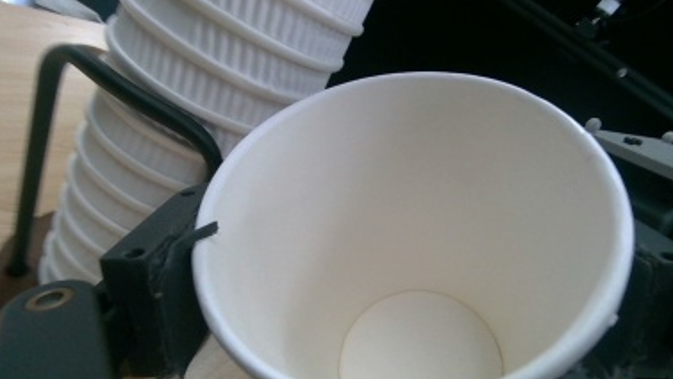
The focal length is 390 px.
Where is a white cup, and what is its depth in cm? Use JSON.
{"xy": [413, 263], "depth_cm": 12.6}
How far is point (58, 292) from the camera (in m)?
0.068
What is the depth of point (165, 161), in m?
0.132
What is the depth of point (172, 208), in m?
0.085
